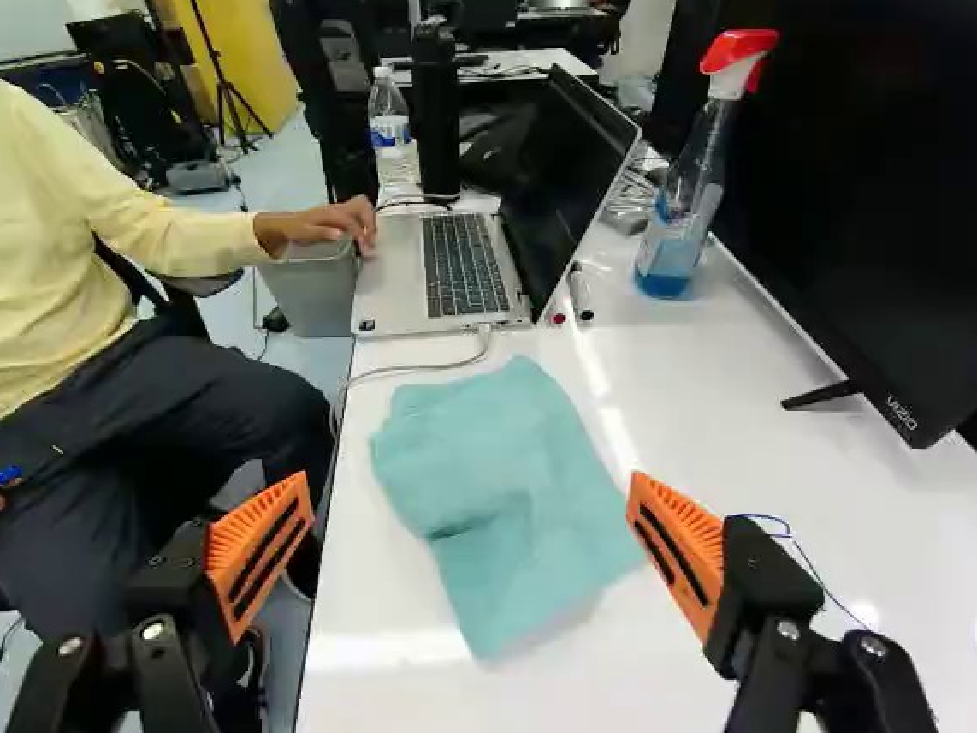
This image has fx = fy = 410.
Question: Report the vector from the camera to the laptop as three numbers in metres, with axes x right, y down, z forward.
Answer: (-0.028, -0.172, 0.579)

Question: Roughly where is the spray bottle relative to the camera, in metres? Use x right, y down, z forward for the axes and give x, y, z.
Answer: (0.260, -0.227, 0.465)

